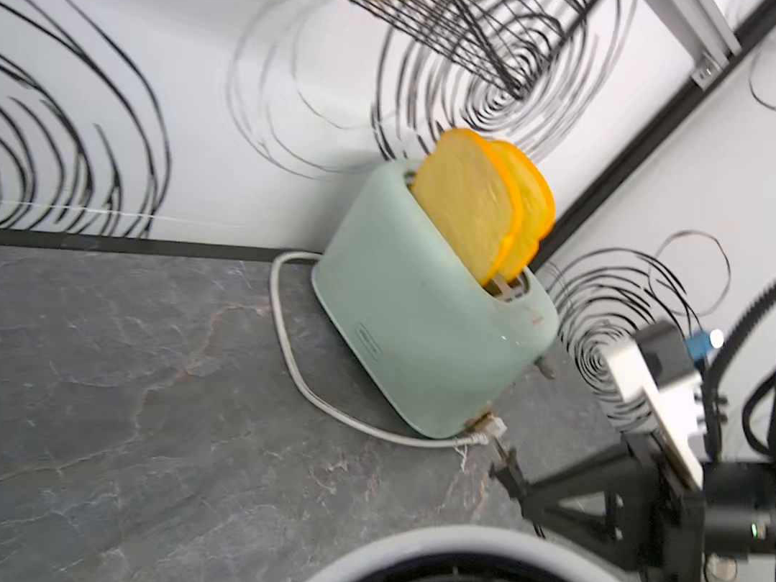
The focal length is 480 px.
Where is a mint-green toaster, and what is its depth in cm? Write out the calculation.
Pixel: (442, 342)
Opposite edges: (344, 219), (507, 387)
Size in the image = √((507 - 344)² + (387 - 219)²) = 234 px
Actual size ≈ 21.9 cm
Depth = focal length × actual size / size in the image = 480 × 21.9 / 234 = 44.9 cm
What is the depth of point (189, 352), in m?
0.403
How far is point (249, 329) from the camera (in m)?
0.452
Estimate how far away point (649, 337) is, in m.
0.288
